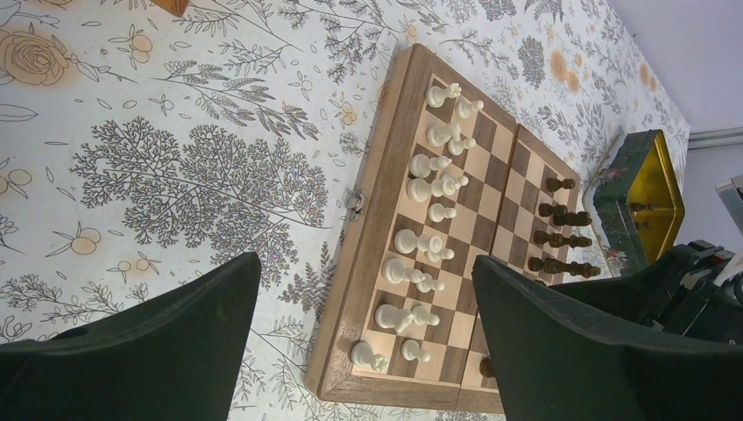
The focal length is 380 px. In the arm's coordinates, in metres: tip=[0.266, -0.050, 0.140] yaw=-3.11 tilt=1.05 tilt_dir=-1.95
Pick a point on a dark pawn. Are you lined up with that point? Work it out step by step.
Dark pawn: pixel (553, 184)
Going straight down, the gripper lands at: (258, 249)
Error right in the picture ≈ 0.319 m
Error up in the picture ≈ 0.064 m
Picture right, in the arm's axes = (cos(yaw), sin(yaw)) = (cos(-3.11), sin(-3.11)) = (-1.000, -0.032)
Picture up, in the arm's axes = (-sin(yaw), cos(yaw)) = (0.032, -1.000)
Move = error right * picture right + error up * picture up = 0.319 * (-1.000, -0.032) + 0.064 * (0.032, -1.000) = (-0.317, -0.074) m
Target = tip + move = (0.266, -0.050) + (-0.317, -0.074) = (-0.051, -0.124) m
Distance to move = sqrt((-0.317)^2 + (-0.074)^2) = 0.326 m
Lined up (within 0.02 m)? 0.326 >= 0.02, so no
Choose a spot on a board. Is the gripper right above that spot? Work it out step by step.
Board: pixel (442, 383)
Going straight down, the gripper lands at: (258, 249)
Error right in the picture ≈ 0.154 m
Error up in the picture ≈ -0.120 m
Picture right, in the arm's axes = (cos(yaw), sin(yaw)) = (cos(-3.11), sin(-3.11)) = (-1.000, -0.032)
Picture up, in the arm's axes = (-sin(yaw), cos(yaw)) = (0.032, -1.000)
Move = error right * picture right + error up * picture up = 0.154 * (-1.000, -0.032) + (-0.120) * (0.032, -1.000) = (-0.158, 0.115) m
Target = tip + move = (0.266, -0.050) + (-0.158, 0.115) = (0.108, 0.065) m
Distance to move = sqrt((-0.158)^2 + 0.115^2) = 0.195 m
Lined up (within 0.02 m)? 0.195 >= 0.02, so no
